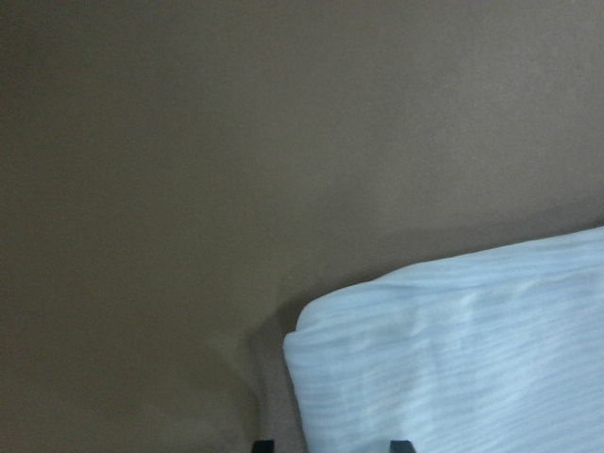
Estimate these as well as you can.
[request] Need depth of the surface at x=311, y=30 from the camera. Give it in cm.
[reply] 15 centimetres
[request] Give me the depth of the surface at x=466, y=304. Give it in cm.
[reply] 16 centimetres
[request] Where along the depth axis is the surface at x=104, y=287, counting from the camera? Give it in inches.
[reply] 6 inches
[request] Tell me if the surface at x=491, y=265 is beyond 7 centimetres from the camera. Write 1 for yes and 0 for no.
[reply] 1
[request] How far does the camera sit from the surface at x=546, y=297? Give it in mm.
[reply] 171 millimetres
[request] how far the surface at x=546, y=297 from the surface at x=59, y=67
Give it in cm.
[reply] 19 centimetres
